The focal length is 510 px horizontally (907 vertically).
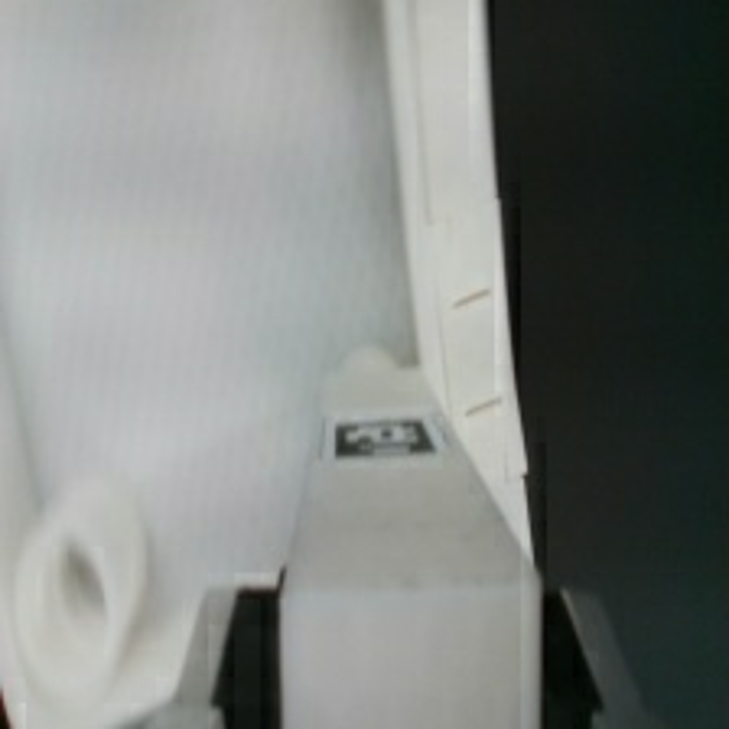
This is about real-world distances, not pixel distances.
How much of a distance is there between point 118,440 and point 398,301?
0.105 m

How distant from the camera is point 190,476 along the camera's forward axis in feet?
0.620

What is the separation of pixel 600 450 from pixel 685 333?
0.039 m

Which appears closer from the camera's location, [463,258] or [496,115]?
[463,258]

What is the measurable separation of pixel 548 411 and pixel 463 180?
0.219 feet

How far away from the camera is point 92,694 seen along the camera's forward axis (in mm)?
175

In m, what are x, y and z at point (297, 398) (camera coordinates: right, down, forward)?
(-0.026, 0.008, 0.187)

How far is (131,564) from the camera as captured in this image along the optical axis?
0.580 ft

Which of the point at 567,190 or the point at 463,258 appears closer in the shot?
the point at 463,258

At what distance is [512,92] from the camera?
0.588ft

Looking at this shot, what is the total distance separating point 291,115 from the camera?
0.177 meters

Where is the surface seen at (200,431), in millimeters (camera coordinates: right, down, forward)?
(-62, 15, 188)

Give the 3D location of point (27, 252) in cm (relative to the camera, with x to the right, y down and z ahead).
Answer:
(-11.9, -2.1, 17.9)

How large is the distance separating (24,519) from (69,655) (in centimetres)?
3.2

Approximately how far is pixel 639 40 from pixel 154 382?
18.3 cm

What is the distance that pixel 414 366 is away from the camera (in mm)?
186

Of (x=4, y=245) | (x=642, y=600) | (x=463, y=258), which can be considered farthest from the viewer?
(x=642, y=600)

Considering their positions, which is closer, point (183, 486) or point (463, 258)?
point (463, 258)

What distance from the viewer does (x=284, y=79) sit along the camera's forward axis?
17.6 centimetres

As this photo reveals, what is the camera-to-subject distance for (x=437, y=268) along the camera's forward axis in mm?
158

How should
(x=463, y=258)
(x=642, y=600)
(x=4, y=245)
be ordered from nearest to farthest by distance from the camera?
(x=463, y=258) → (x=4, y=245) → (x=642, y=600)

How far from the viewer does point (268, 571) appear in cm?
19.3
